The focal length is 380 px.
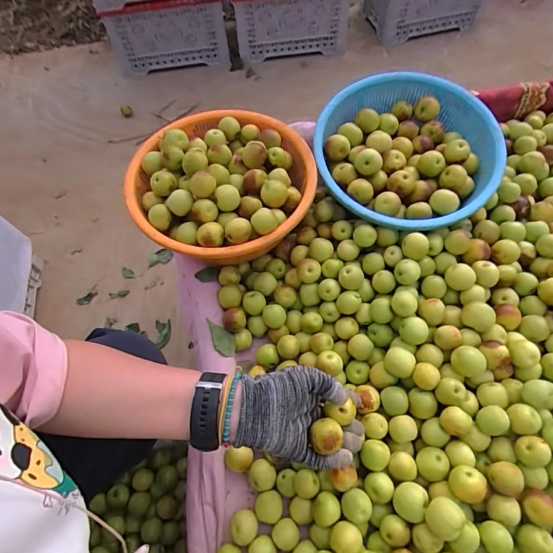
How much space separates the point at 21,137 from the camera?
1.399 m

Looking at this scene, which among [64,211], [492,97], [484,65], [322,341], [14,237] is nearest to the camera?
[322,341]

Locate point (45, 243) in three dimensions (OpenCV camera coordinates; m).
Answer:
(-0.696, -0.101, 1.154)

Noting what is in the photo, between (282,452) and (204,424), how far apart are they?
7.8cm

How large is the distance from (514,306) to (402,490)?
10.85 inches

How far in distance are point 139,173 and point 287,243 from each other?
24.1cm

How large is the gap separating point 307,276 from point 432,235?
0.180 metres

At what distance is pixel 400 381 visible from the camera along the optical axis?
1.567 feet

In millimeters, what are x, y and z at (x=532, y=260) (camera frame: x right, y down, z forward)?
(364, -23, 544)

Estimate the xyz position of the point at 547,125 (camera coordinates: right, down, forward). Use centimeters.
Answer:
(46.4, -25.8, 65.4)

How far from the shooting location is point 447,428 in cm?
43.0

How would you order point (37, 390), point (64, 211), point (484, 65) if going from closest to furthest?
point (37, 390) < point (64, 211) < point (484, 65)

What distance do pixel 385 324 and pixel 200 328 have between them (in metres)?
0.253

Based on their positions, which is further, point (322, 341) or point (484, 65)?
point (484, 65)

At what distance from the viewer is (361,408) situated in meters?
0.464

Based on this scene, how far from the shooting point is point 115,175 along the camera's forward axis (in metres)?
1.230

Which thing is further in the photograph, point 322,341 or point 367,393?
point 322,341

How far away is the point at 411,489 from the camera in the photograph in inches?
16.24

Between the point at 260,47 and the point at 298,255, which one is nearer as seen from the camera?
the point at 298,255

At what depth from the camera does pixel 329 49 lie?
4.784ft

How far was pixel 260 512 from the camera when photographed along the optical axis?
437 mm

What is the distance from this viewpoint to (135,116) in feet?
4.602

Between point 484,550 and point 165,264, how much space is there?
903mm
